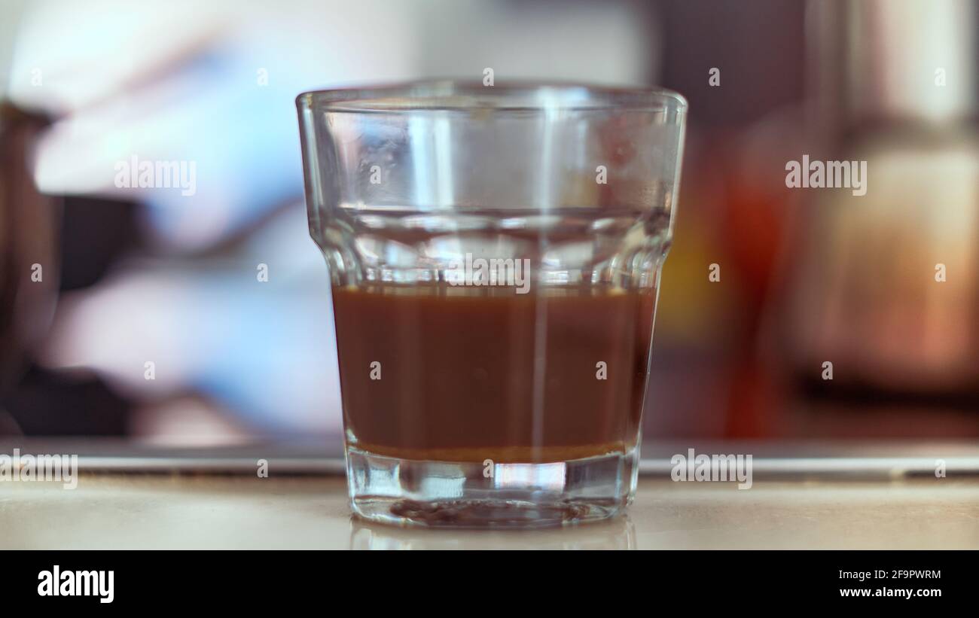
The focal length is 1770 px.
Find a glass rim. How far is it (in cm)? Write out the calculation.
Pixel: (489, 97)
Edge pixels: (296, 100), (684, 97)
Size in pixels = sqrt((684 - 296)**2 + (100 - 97)**2) = 388 px
Actual size ~ 7.5 cm
Distance = focal length * actual size / size in pixels = 1770 * 7.5 / 388 = 34.2 cm
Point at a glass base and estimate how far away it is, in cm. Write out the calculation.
Pixel: (489, 491)
Edge pixels: (351, 491), (635, 491)
Size in pixels = 635 - 351 = 284 px
Actual size ~ 5.6 cm
Distance = focal length * actual size / size in pixels = 1770 * 5.6 / 284 = 34.9 cm
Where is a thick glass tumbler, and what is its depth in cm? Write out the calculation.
Pixel: (492, 290)
Edge pixels: (492, 86), (492, 524)
Size in pixels = 524 - 86 = 438 px
Actual size ~ 8.7 cm
Distance = focal length * actual size / size in pixels = 1770 * 8.7 / 438 = 35.2 cm
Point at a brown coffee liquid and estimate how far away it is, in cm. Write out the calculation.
Pixel: (492, 370)
Edge pixels: (342, 370), (645, 373)
Size in pixels = sqrt((645 - 342)**2 + (373 - 370)**2) = 303 px
Actual size ~ 6.0 cm
Distance = focal length * actual size / size in pixels = 1770 * 6.0 / 303 = 35.0 cm
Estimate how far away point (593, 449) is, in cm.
35.1
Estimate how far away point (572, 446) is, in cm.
34.8
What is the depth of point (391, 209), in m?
0.353
